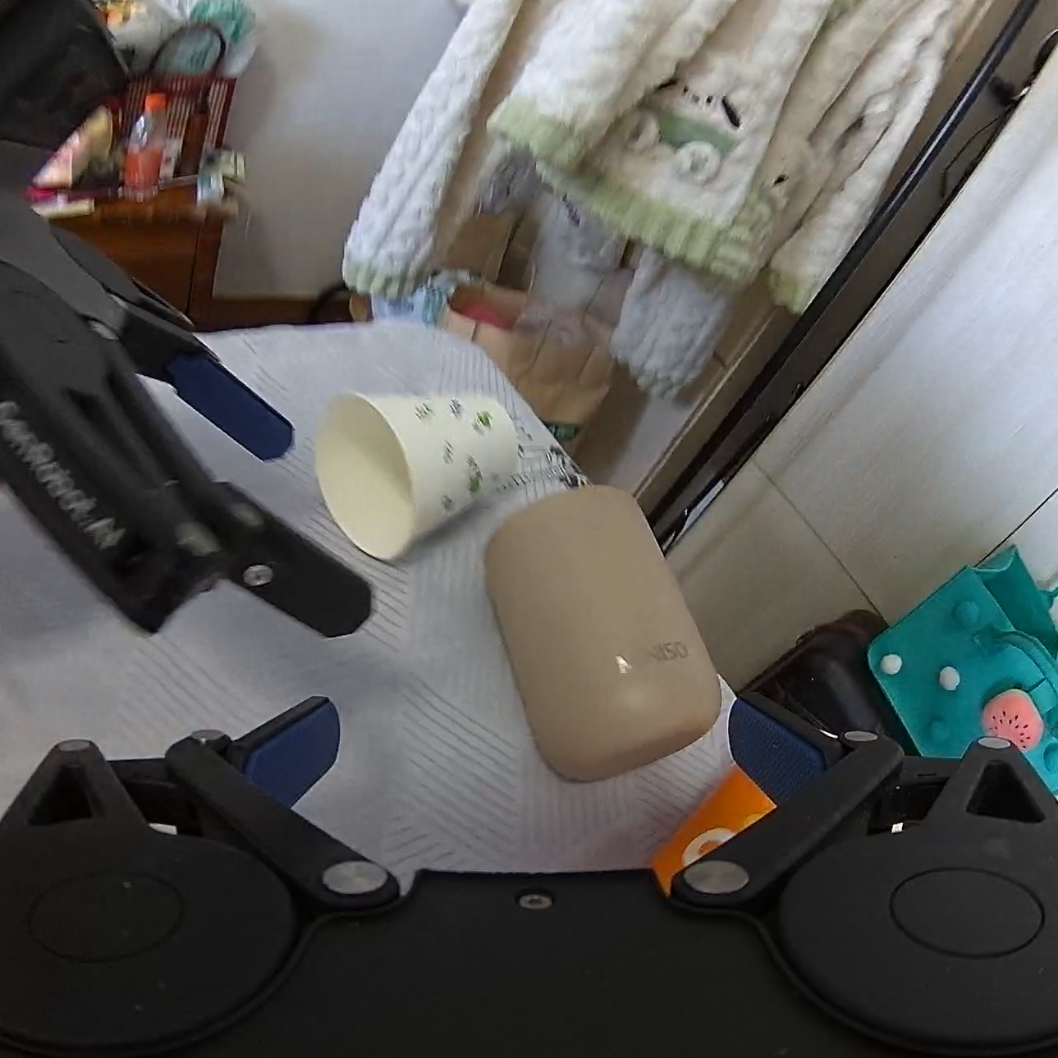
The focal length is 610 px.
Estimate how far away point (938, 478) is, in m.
0.690
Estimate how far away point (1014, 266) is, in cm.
51.9
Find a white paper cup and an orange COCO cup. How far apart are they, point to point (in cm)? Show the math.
White paper cup: pixel (400, 467), depth ≈ 26.0 cm
Orange COCO cup: pixel (738, 803), depth ≈ 21.2 cm
Offset across the image ≈ 19.2 cm
Depth offset = 26.0 − 21.2 = 4.8 cm
Total distance = √(offset across the image² + depth offset²) = √(19.2² + 4.8²) = 19.8 cm
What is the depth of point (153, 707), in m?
0.195
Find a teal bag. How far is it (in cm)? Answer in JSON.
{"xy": [984, 634], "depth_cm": 52.4}
